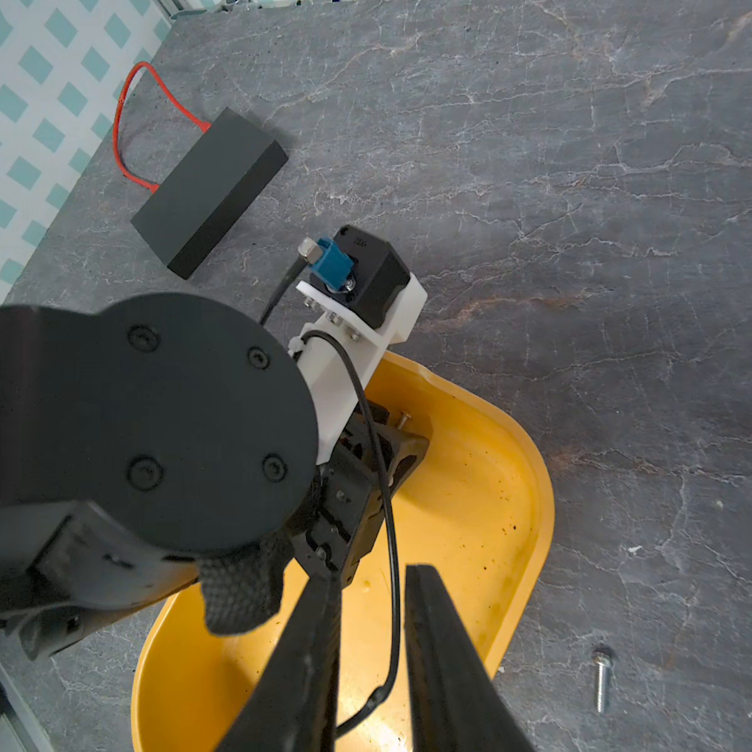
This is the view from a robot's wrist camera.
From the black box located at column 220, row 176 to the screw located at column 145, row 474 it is 0.408 m.
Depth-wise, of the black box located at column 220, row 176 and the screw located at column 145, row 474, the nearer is the screw.
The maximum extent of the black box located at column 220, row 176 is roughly 0.158 m.
